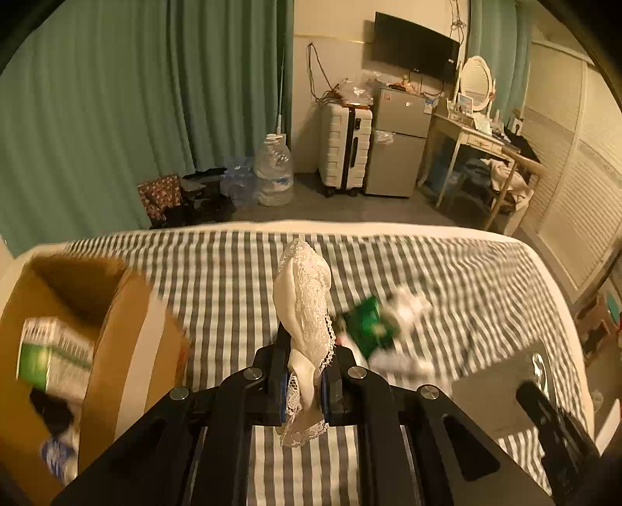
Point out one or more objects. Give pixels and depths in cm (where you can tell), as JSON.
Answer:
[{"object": "small fridge", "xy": [397, 140], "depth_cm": 134.2}, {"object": "white suitcase", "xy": [344, 148], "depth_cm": 138.1}, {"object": "white lace-edged cloth", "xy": [303, 296]}, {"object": "green packet", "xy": [370, 325], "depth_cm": 25.0}, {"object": "open cardboard box", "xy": [128, 335], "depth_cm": 13.8}, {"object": "green-and-white carton", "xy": [54, 358]}]

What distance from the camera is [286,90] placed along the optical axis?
1418mm

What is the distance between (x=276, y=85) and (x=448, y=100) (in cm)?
131.7

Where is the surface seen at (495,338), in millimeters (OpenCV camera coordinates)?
(299, 112, 267)

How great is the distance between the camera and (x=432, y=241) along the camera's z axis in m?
0.367

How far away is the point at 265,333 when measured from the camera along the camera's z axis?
0.283m

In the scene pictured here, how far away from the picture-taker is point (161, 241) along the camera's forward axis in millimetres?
355

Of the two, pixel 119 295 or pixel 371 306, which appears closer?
pixel 119 295

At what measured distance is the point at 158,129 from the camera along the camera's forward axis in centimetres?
127.2

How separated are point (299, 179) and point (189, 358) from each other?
5.676 ft

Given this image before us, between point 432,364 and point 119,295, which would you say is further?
point 432,364

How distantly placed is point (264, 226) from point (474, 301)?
1.220 ft

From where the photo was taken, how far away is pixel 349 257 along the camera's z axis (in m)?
0.347

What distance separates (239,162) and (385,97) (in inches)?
43.54

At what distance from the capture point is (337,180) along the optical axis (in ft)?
5.106

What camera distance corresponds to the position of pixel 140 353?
0.150 meters

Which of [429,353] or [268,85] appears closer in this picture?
[429,353]

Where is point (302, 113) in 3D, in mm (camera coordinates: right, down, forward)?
(-1, -1153, 1545)
